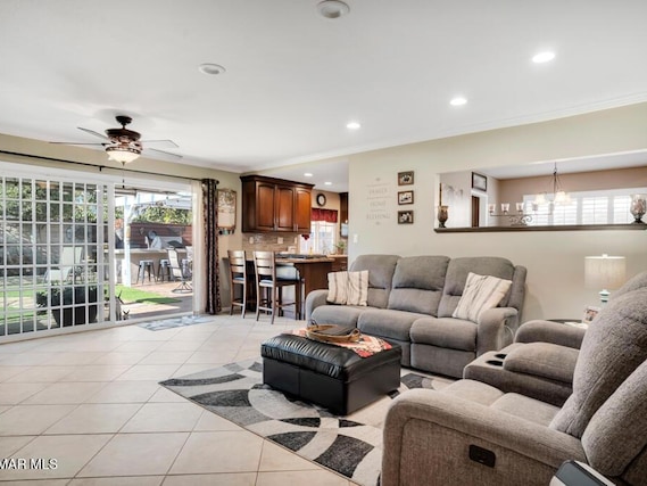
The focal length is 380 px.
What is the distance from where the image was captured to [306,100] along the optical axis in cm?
350

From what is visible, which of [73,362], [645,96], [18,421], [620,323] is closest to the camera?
[620,323]

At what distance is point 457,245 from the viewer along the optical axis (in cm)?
431

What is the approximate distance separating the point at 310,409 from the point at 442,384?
3.93ft

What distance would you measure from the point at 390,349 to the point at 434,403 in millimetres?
1623

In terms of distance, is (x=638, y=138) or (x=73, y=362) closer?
(x=638, y=138)

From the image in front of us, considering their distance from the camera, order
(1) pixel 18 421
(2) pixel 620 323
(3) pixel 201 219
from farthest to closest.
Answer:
1. (3) pixel 201 219
2. (1) pixel 18 421
3. (2) pixel 620 323

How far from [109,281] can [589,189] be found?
307 inches

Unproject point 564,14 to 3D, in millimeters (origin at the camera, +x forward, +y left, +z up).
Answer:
(2094, -1360, 1289)

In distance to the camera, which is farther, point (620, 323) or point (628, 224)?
point (628, 224)

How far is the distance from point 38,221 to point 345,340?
436cm

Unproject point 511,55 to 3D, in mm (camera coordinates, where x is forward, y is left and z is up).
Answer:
(2574, -1294, 1293)

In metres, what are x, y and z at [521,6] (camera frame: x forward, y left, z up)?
(2.03, -1.08, 1.29)

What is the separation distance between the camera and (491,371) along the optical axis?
204 centimetres

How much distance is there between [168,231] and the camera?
359 inches

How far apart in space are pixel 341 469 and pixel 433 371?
165 cm

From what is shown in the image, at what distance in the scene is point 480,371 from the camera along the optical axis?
6.88 feet

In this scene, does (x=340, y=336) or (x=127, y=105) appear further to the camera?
(x=127, y=105)

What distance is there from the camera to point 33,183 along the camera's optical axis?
192 inches

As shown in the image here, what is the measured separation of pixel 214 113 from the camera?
12.8 ft

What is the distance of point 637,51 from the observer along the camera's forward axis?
2.49 m

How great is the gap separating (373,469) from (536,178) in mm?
6737

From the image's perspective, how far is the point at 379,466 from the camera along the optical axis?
6.66ft
